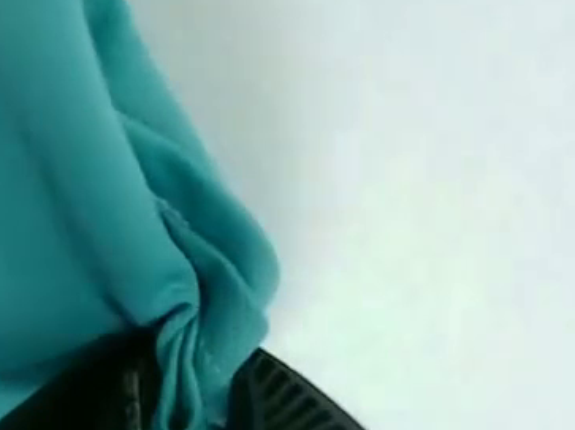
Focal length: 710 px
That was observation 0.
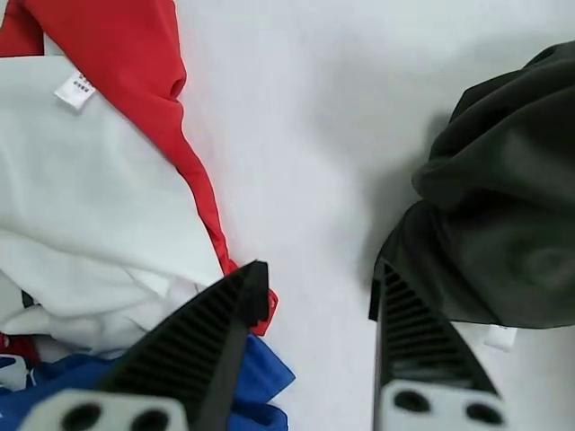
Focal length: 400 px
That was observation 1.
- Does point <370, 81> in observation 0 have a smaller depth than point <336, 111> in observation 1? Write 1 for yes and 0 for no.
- 1
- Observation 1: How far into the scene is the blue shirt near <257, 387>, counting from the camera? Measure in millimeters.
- 244mm
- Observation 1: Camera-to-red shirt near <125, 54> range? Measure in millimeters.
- 199mm
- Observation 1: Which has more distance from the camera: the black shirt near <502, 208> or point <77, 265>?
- Point <77, 265>
